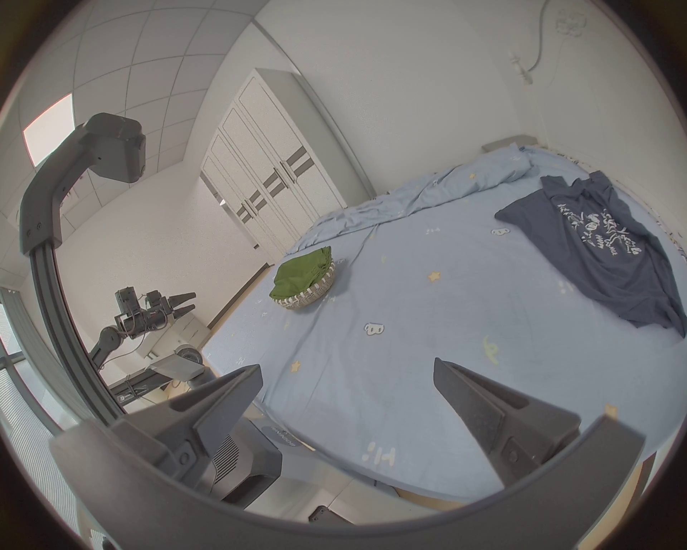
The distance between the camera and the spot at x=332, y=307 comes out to 575 mm.
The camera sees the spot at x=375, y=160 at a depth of 1657 mm.
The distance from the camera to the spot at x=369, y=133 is 1483 mm.
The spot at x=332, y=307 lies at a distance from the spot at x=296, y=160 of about 1455 mm.
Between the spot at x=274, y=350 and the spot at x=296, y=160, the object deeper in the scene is the spot at x=296, y=160.
